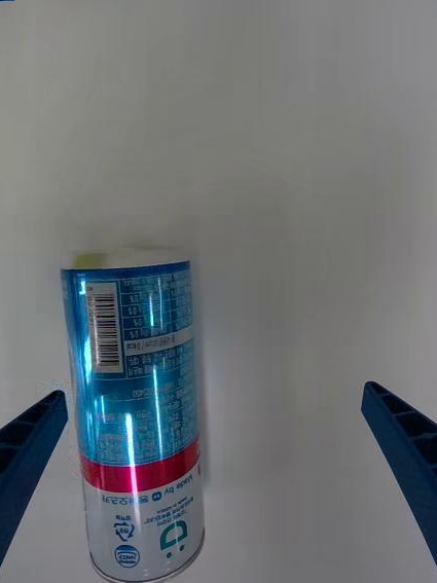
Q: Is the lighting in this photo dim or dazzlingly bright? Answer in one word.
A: dim
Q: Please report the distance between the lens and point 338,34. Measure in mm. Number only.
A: 179
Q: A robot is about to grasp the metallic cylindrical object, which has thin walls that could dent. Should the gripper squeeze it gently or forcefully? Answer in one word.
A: gently
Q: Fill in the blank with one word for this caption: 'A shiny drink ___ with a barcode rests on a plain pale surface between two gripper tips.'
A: can
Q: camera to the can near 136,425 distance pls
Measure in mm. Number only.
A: 150
